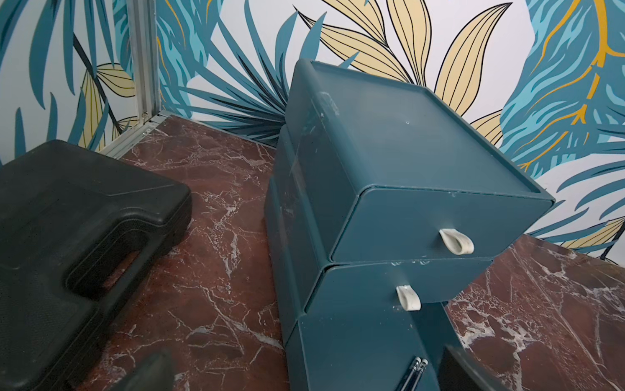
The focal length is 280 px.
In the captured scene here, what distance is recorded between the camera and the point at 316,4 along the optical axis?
47.7 centimetres

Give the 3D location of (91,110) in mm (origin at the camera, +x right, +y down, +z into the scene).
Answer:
(-372, -132, 465)

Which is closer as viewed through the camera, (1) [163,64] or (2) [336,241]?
(2) [336,241]

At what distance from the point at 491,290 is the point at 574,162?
0.325 metres

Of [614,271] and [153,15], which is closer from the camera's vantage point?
[153,15]

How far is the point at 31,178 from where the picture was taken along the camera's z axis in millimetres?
292

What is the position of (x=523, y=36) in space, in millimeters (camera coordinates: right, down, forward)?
(346, -243, 474)

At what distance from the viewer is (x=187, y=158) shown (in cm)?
49.1

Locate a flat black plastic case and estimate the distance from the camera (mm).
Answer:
(14, 255), 234 mm

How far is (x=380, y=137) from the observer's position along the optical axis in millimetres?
226

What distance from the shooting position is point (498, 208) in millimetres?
224

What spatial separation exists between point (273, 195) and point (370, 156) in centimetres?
19.3

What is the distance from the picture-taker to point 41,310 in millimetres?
212

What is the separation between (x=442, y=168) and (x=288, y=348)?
0.726 feet

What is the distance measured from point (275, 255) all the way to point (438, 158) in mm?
211

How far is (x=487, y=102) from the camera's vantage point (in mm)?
534

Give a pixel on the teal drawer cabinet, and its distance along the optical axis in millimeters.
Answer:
[405, 159], 211 millimeters

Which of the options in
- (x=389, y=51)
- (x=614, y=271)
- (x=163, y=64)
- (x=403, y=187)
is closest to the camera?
(x=403, y=187)

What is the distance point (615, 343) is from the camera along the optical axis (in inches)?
18.73
